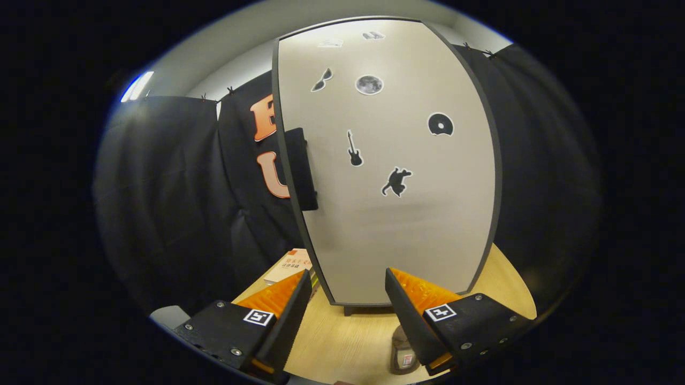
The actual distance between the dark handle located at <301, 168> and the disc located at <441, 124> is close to 23.0 cm.
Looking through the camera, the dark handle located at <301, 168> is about 26.1 cm away.
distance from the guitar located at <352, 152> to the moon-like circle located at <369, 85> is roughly 13.0 cm
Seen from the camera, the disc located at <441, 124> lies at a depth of 21.4 cm.
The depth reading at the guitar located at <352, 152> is 25.4 cm.
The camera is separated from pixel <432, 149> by 23.1 cm.
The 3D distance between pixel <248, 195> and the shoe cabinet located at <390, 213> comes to 102.0 cm.
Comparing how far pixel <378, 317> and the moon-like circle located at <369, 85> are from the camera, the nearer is the moon-like circle located at <369, 85>.
